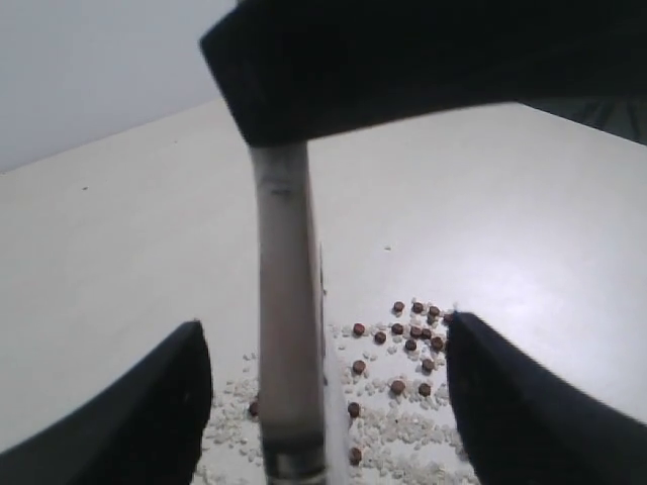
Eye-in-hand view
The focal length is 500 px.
In this photo, of the brush near (287,303) and the spot at (41,161), the one closer to the camera is the brush near (287,303).
The Euclidean distance from the spot at (41,373) to the brush near (287,303) measures 0.239 metres.
Of the spot at (65,125) and the spot at (69,269), the one sitting further away is the spot at (65,125).
The camera sees the spot at (208,213) at a depth of 0.409 metres.
The depth of the spot at (218,325) is 0.313 metres.
Seen from the camera, the spot at (296,419) lies at a depth of 0.086 metres.
Relative to the camera, the spot at (41,373) sits at a depth of 0.267 metres.
